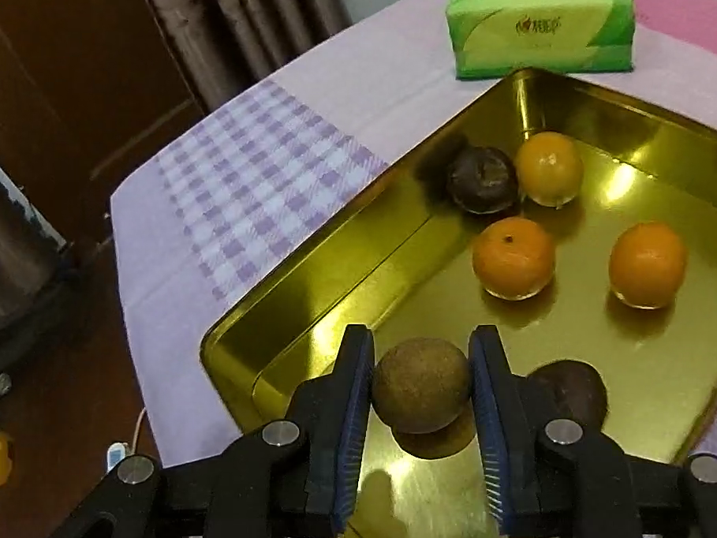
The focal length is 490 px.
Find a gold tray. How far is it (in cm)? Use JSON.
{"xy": [390, 265], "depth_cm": 25.9}
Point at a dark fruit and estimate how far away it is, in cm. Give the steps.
Location: (482, 183)
Opposite edges: (447, 180), (517, 180)
Apparent size = 517 - 447 = 70 px
Real size: about 3.6 cm
Distance = focal length * real size / apparent size = 490 * 3.6 / 70 = 25.2 cm
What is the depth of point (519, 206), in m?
0.26
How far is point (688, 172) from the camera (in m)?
0.23
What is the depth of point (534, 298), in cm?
22.6
